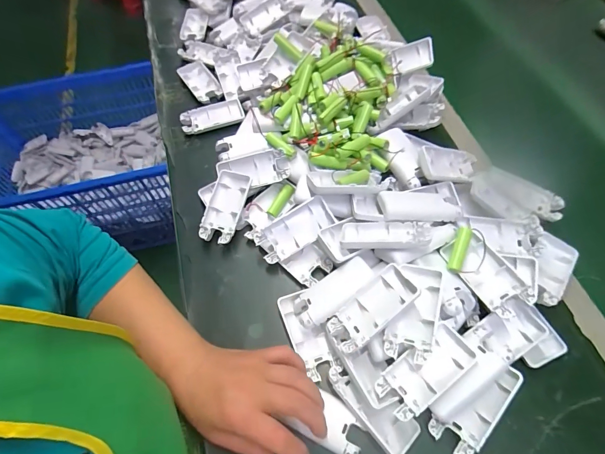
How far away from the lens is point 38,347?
0.677 ft

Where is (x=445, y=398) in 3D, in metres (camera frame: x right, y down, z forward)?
(0.133, 0.160, 0.329)

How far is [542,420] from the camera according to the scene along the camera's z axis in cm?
34.6

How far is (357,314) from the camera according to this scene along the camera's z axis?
0.364 meters

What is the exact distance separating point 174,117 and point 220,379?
42.1cm

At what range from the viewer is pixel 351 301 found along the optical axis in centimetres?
36.6

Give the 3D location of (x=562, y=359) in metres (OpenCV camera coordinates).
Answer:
(0.266, 0.135, 0.365)

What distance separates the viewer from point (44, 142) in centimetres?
133.3

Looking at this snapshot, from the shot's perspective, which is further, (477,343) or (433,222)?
(433,222)

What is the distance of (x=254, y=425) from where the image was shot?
292 mm

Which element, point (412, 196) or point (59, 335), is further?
point (412, 196)

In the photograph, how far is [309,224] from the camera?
43.1cm

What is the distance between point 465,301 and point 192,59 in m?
0.591

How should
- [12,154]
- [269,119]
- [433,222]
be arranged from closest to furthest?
[433,222] → [269,119] → [12,154]

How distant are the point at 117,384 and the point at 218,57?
527 millimetres

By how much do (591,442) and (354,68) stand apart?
0.513 meters

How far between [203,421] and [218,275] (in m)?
0.166

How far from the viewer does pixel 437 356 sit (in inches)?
13.70

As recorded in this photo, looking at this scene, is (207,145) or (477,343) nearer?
(477,343)

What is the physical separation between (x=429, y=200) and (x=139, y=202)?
0.943m

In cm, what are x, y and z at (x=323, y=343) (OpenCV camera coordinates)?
(2.3, 12.9, 38.7)

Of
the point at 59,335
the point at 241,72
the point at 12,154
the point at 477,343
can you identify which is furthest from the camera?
the point at 12,154

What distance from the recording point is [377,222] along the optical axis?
40.8 centimetres
